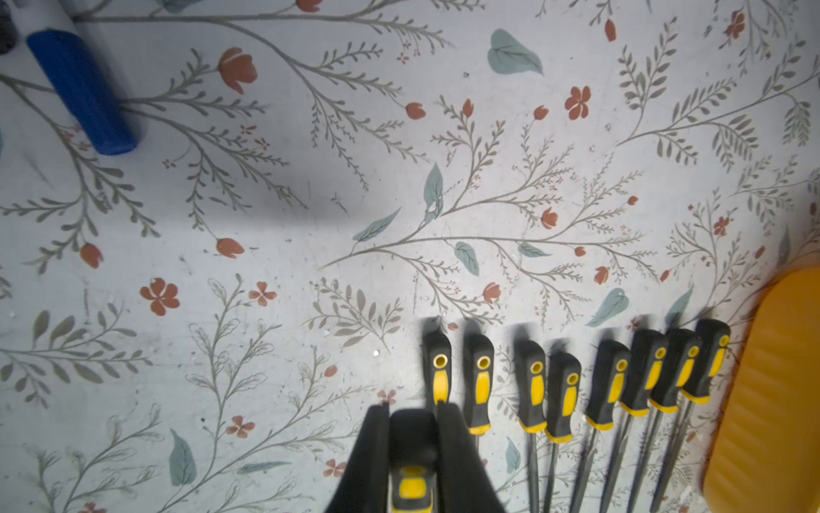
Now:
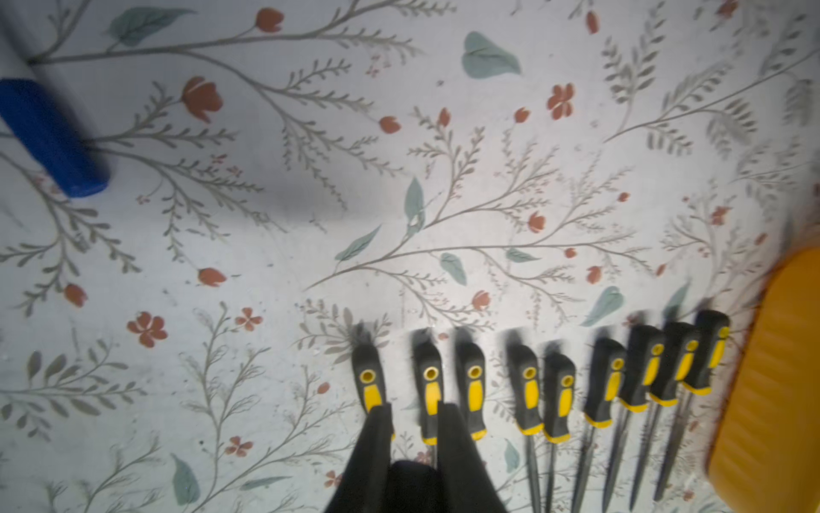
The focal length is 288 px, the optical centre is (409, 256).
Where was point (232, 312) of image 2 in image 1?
[247, 285]
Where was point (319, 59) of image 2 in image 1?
[353, 42]
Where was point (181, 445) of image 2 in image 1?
[182, 421]
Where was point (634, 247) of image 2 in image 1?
[641, 250]
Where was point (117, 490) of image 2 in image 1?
[111, 465]
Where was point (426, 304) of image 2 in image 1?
[438, 292]
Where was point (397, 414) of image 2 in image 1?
[402, 404]
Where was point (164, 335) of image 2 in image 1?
[176, 304]
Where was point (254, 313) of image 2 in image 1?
[268, 288]
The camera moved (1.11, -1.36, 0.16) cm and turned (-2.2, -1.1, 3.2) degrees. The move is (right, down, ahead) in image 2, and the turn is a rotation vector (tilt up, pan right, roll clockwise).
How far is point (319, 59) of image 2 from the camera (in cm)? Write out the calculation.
Match in image 1: (353, 42)
Lens distortion: small, but non-square pixels can throw off triangulation
Estimated depth: about 12.4 cm
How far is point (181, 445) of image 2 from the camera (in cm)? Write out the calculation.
Match in image 1: (182, 421)
Lens distortion: small, but non-square pixels can throw off triangulation
Estimated depth: about 15.6 cm
